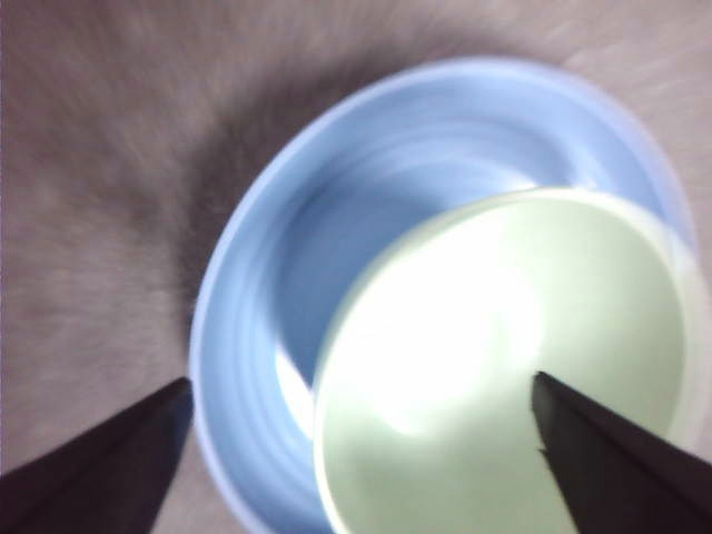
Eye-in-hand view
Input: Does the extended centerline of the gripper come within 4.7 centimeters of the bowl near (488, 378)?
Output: no
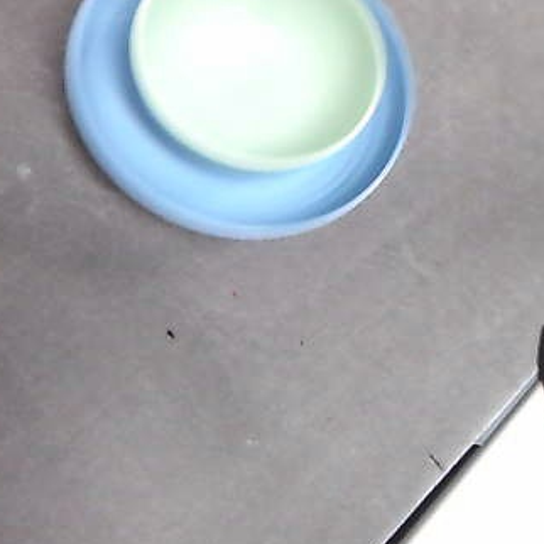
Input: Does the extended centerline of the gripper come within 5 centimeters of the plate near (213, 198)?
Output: no
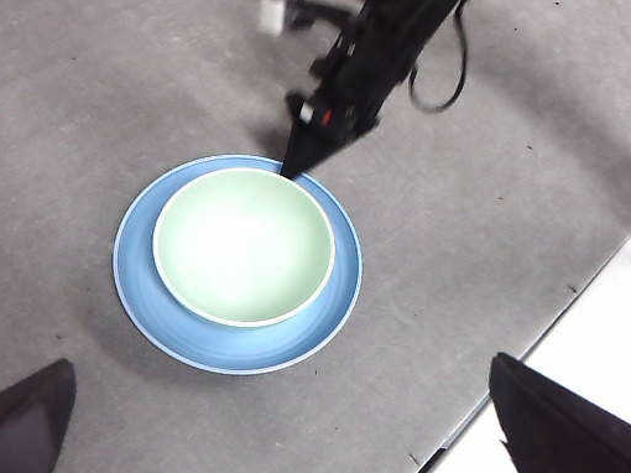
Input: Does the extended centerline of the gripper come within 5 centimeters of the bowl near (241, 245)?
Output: no
